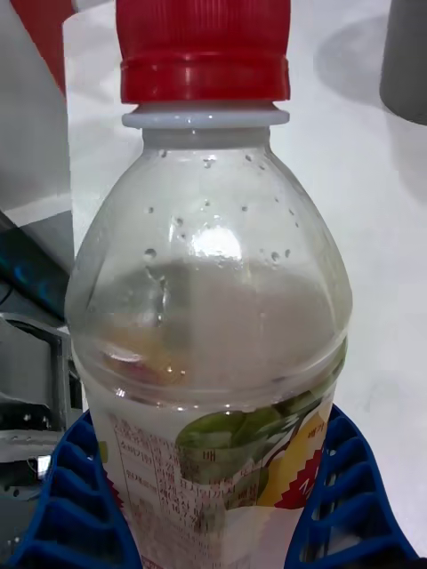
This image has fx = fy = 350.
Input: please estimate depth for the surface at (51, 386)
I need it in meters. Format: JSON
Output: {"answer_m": 0.517}
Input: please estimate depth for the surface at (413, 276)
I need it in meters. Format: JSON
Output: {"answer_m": 0.319}
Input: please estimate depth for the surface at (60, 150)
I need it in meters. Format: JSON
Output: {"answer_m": 1.095}
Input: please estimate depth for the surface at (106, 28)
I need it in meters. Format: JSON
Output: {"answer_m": 0.690}
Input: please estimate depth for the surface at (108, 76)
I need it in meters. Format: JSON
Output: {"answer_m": 0.598}
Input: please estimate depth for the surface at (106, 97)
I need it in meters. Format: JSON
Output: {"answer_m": 0.564}
